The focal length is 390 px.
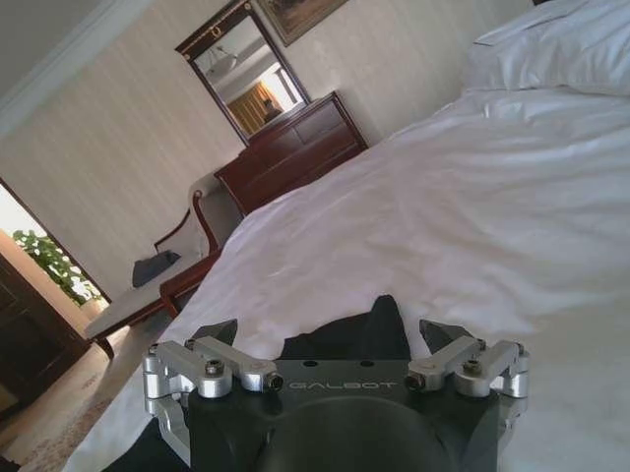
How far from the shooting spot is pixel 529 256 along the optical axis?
41.0 centimetres

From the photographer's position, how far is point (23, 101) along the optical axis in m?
3.484

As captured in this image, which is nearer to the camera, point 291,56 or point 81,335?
point 291,56

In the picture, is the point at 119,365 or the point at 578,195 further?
the point at 119,365

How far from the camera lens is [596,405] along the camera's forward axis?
0.247 meters

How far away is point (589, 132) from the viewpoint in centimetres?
55.2

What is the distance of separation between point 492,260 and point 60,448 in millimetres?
2982

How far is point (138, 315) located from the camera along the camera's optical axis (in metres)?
3.420

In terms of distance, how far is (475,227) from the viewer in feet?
1.682

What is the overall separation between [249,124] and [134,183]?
4.268 ft

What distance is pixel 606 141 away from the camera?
1.647ft

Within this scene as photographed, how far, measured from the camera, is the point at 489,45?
1.138 metres

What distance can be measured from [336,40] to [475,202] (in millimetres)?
2926

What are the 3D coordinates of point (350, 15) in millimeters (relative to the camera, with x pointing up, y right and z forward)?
(1746, 313, 2984)

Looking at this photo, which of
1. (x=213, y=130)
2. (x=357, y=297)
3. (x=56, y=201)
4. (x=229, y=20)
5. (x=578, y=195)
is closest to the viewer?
(x=578, y=195)

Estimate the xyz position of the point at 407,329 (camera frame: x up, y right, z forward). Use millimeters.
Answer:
(-101, 107, 429)

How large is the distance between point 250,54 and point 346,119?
1028 millimetres

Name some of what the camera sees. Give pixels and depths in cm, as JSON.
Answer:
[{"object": "fabric", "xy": [365, 335], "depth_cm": 43.2}]
